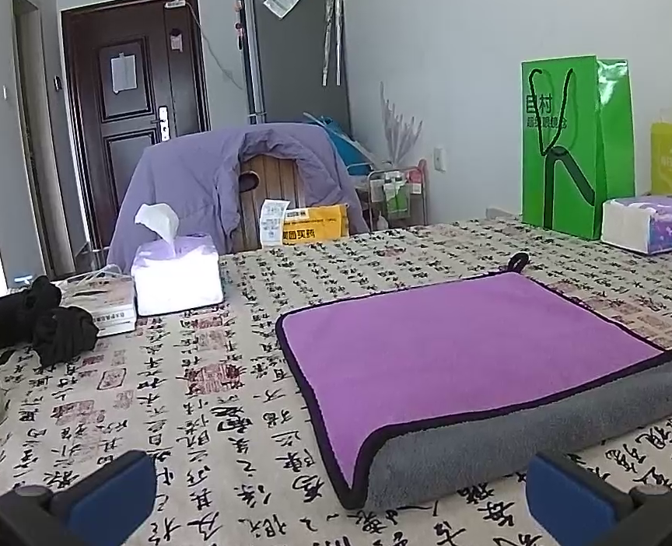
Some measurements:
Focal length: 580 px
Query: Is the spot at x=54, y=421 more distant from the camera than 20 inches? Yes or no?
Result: No
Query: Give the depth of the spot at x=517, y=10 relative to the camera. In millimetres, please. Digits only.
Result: 1512
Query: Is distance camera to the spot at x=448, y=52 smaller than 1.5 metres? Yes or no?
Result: No
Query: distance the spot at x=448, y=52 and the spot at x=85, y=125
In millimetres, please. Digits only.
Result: 3729
